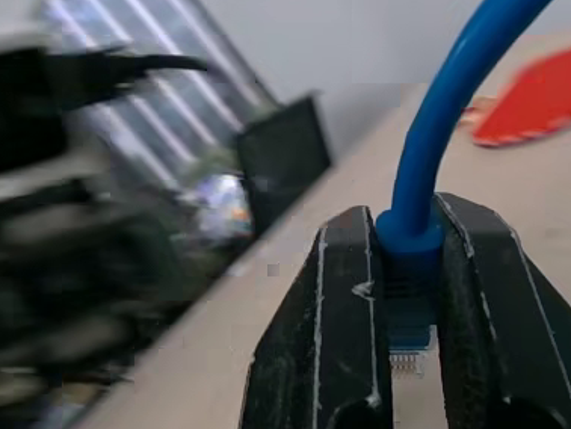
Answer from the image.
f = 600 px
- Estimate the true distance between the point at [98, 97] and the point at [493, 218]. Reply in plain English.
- 16.8 cm or so.
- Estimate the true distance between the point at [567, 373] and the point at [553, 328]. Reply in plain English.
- 0.5 cm or so.
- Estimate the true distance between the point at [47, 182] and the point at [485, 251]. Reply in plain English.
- 17.2 cm or so.
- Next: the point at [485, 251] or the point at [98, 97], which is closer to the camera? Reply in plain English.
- Looks like the point at [485, 251].
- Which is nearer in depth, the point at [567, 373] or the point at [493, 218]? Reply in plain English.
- The point at [567, 373], I think.
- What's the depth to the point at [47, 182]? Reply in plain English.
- It's 20.9 cm away.
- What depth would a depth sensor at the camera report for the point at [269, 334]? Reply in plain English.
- Estimated at 7.2 cm.
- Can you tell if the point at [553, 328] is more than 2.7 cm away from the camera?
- yes
